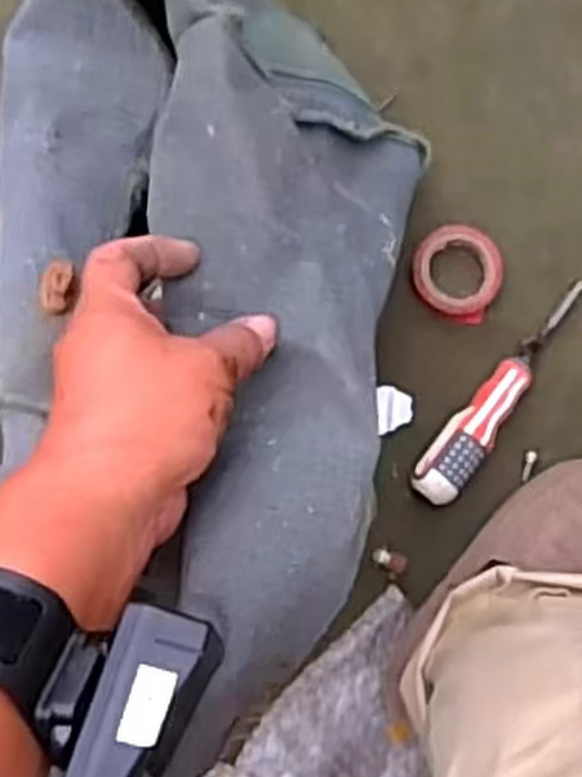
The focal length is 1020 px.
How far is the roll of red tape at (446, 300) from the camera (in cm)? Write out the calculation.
Edges: (458, 223), (458, 322)
Physical size ≈ 7.0 cm
Size in the image = 322 - 223 = 99 px
Depth = focal length × physical size / size in the image = 1020 × 7.0 / 99 = 72.1 cm
